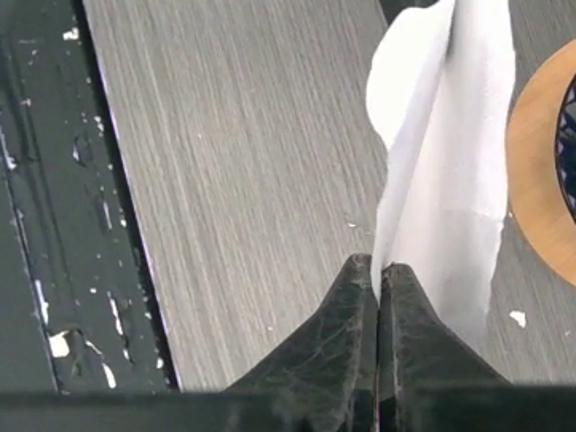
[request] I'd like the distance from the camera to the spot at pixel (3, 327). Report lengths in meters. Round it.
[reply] 0.42 m.
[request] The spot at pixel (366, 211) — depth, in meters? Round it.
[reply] 0.38 m.
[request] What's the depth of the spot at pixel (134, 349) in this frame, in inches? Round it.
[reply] 16 in.
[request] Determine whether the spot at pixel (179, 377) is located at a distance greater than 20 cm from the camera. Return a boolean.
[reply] True
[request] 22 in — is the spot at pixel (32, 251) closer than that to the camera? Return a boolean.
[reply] True
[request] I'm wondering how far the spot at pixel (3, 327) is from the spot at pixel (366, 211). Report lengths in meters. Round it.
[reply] 0.21 m.
